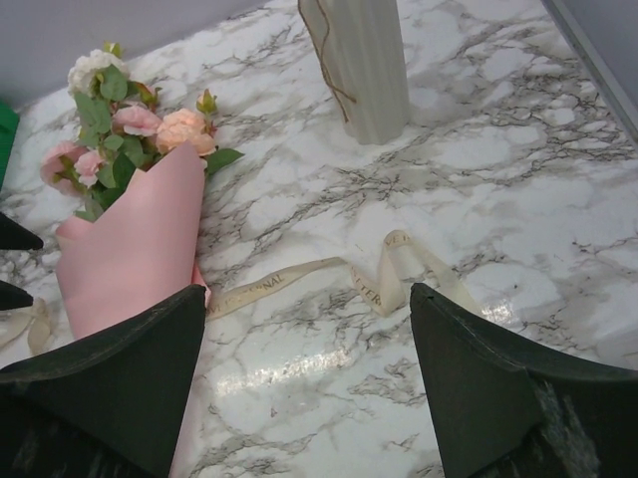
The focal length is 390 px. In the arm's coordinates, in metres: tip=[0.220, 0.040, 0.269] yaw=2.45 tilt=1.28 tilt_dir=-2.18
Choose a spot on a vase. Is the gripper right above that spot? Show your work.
Vase: pixel (355, 34)
Spot straight below the gripper: (391, 360)
Error right in the image ~ 0.011 m (as if seen from straight overhead; perspective puts the point's pixel left of the landing spot)
Error up in the image ~ 0.243 m
Image right, in the arm's axes = (cos(yaw), sin(yaw)) = (cos(2.45), sin(2.45)) = (-0.770, 0.638)
Image up, in the arm's axes = (-sin(yaw), cos(yaw)) = (-0.638, -0.770)
Move = error right * image right + error up * image up = 0.011 * (-0.770, 0.638) + 0.243 * (-0.638, -0.770) = (-0.164, -0.180) m
Goal = tip + move = (0.220, 0.040) + (-0.164, -0.180) = (0.056, -0.140) m
Distance to move = sqrt((-0.164)**2 + (-0.180)**2) = 0.244 m
Lined up (within 0.02 m)? 0.244 >= 0.02, so no
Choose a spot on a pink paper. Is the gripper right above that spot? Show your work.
Pink paper: pixel (127, 261)
Spot straight below the gripper: (391, 360)
Error right in the image ~ -0.262 m
Error up in the image ~ 0.104 m
Image right, in the arm's axes = (cos(yaw), sin(yaw)) = (cos(2.45), sin(2.45)) = (-0.770, 0.638)
Image up, in the arm's axes = (-sin(yaw), cos(yaw)) = (-0.638, -0.770)
Move = error right * image right + error up * image up = -0.262 * (-0.770, 0.638) + 0.104 * (-0.638, -0.770) = (0.135, -0.247) m
Goal = tip + move = (0.220, 0.040) + (0.135, -0.247) = (0.355, -0.207) m
Distance to move = sqrt(0.135**2 + (-0.247)**2) = 0.281 m
Lined up (within 0.02 m)? 0.281 >= 0.02, so no
